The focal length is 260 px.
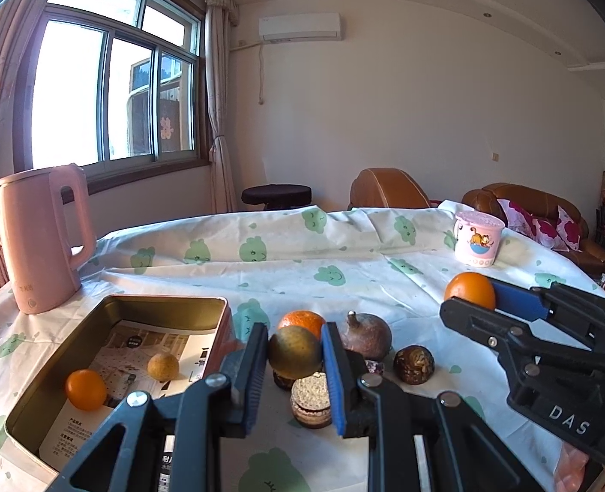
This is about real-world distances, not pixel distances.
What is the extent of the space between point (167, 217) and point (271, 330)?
5.620 ft

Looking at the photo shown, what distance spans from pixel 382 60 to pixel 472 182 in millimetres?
1536

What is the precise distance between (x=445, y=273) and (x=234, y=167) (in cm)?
241.5

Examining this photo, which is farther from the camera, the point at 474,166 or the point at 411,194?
the point at 474,166

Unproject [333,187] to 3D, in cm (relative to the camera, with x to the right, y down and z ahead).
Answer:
(30.6, -58.1, 252.8)

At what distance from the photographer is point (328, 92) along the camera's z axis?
2.208 m

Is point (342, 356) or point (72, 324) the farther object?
point (72, 324)

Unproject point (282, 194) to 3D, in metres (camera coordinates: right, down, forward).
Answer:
(-0.158, -0.414, 2.070)

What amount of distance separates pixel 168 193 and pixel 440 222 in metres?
1.732

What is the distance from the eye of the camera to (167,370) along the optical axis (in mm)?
175

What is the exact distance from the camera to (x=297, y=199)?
2.108m

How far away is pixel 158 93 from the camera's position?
4.684ft

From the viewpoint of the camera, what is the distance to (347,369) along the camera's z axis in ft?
0.269

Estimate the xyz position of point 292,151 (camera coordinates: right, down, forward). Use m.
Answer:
(-0.098, -0.927, 2.453)

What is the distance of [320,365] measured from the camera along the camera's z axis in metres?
0.108

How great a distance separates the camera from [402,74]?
2.034 m

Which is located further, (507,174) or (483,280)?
(507,174)

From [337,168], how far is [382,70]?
1.133 m

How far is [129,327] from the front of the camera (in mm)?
235

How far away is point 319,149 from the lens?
7.926 ft

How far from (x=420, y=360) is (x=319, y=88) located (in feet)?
8.479

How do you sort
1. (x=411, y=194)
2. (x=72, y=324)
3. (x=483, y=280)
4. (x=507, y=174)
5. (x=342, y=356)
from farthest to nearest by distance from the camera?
(x=507, y=174) → (x=411, y=194) → (x=72, y=324) → (x=483, y=280) → (x=342, y=356)

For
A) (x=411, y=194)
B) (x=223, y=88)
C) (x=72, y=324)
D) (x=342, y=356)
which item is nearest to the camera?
(x=342, y=356)
